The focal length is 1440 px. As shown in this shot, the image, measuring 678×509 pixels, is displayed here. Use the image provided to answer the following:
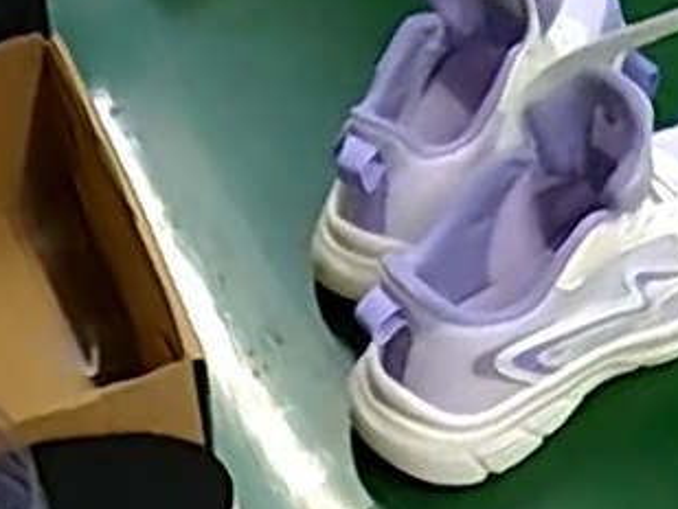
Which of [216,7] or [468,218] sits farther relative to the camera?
[216,7]

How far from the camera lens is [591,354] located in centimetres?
62.7

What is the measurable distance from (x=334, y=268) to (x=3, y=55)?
0.178 metres

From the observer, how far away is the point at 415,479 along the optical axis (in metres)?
0.632

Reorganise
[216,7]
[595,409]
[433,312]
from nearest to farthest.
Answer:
[433,312]
[595,409]
[216,7]

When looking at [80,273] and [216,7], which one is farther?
[216,7]

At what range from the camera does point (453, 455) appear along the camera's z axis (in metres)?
0.617

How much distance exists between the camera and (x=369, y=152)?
0.630 meters

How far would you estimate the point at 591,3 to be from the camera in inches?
30.27

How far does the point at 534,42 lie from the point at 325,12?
0.318 meters

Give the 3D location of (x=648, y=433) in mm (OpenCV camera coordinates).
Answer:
(140, 81, 645)

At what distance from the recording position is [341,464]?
64.9cm

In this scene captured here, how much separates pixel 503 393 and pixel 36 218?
240 millimetres

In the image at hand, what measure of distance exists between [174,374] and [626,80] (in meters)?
0.221

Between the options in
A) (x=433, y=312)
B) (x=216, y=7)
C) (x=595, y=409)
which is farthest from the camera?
(x=216, y=7)

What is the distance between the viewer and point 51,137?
678 millimetres

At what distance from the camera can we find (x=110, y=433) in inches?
20.50

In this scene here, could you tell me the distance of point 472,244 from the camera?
643 mm

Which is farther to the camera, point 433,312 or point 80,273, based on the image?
point 80,273

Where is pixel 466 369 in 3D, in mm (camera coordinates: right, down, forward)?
(52, 48, 592)

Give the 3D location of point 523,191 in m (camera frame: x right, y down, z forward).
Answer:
(0.084, -0.029, 0.655)

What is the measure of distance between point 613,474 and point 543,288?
0.320ft

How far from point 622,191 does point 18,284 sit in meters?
0.291
